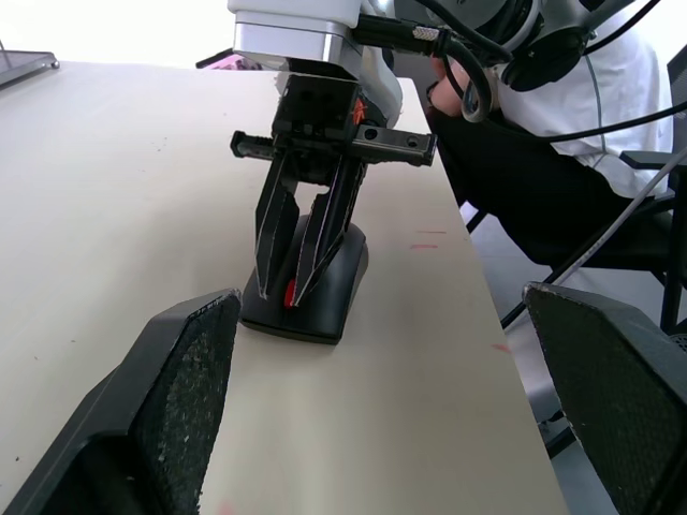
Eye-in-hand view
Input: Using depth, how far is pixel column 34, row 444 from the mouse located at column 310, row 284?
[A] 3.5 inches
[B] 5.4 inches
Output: B
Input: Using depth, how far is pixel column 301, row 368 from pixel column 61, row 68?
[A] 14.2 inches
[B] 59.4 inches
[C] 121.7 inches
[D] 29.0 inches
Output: D
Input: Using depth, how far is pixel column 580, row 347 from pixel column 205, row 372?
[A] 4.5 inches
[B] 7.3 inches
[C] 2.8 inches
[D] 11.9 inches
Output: C
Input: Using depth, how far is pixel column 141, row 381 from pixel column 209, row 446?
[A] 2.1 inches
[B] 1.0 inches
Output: B
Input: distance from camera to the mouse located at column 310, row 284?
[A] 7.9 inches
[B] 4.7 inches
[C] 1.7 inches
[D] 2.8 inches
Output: A
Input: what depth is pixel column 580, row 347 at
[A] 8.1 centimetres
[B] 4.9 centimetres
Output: A
